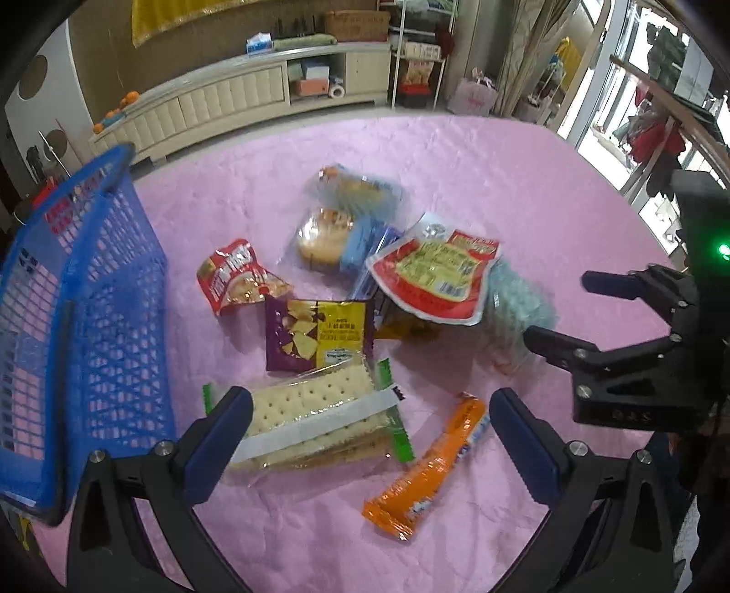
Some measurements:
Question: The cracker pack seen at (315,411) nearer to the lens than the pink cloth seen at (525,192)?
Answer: Yes

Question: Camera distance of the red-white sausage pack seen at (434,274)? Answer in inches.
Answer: Approximately 7.7 in

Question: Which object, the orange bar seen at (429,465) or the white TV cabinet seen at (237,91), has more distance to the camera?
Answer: The white TV cabinet

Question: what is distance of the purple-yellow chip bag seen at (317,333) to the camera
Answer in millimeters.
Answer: Approximately 182 mm

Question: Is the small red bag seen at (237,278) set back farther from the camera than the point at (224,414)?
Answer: Yes

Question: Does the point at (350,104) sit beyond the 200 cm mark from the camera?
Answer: No

